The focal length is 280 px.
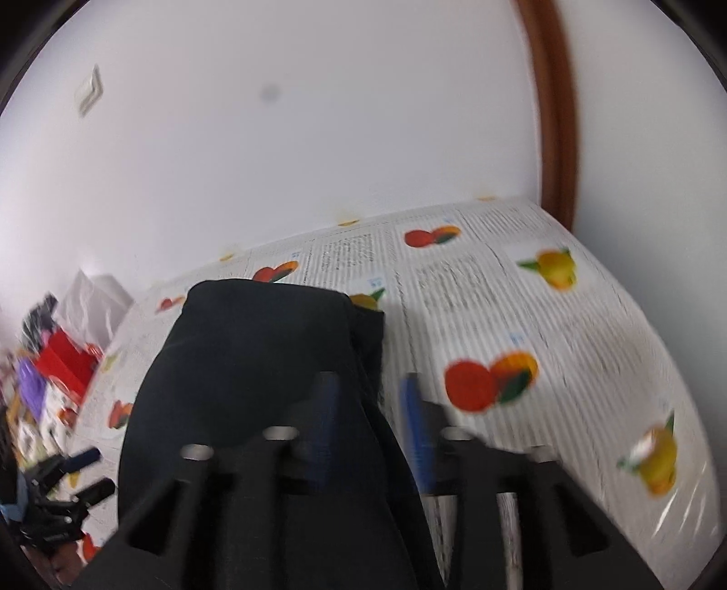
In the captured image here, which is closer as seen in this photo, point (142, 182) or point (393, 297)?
point (393, 297)

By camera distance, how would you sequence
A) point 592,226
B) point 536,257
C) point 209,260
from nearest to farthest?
point 536,257, point 592,226, point 209,260

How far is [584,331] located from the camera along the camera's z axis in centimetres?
21.4

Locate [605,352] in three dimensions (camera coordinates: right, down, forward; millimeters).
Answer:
(219, 41, 191)

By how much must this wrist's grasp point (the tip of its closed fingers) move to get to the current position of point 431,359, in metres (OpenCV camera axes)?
(0.053, 0.008, 0.113)

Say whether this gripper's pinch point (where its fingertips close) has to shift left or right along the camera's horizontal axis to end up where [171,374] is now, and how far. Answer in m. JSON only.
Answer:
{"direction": "left", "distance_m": 0.176}

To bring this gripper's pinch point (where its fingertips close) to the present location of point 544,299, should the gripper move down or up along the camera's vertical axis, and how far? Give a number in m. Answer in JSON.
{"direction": "up", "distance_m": 0.046}

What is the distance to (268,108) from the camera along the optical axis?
0.325m

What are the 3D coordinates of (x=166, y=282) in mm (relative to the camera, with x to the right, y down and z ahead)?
(-466, -61, 521)

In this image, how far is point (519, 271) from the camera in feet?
0.956

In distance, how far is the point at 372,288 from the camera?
1.085 feet

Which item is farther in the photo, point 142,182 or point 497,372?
point 142,182

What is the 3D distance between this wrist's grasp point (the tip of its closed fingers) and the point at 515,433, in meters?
0.128

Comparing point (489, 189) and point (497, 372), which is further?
point (489, 189)

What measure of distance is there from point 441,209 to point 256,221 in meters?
0.320

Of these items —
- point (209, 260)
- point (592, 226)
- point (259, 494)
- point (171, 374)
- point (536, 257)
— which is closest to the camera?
point (259, 494)

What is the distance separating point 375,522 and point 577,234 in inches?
20.79

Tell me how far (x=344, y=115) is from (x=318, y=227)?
19.9 centimetres

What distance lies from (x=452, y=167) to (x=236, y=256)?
42.2 cm

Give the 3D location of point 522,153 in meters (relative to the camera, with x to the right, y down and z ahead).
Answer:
(0.260, -0.266, 0.377)

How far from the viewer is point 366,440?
14.6 centimetres

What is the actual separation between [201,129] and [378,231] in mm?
352

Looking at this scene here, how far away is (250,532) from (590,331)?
29.4 cm

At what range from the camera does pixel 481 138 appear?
1.201ft

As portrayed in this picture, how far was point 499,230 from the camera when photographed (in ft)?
1.176

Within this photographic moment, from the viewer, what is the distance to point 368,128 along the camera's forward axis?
361mm

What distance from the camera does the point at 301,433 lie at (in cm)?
7.7
